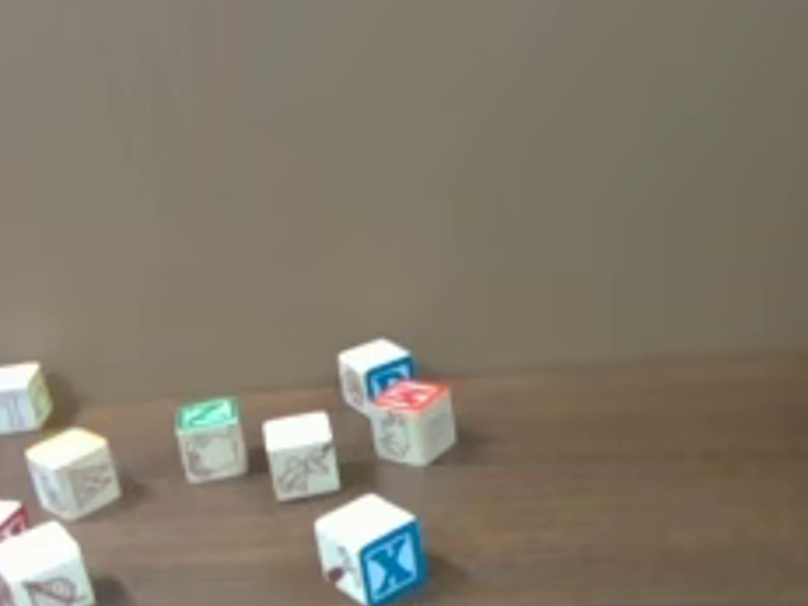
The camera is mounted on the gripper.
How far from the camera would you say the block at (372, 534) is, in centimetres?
44.6 cm.
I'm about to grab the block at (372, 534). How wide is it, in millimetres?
42 mm.
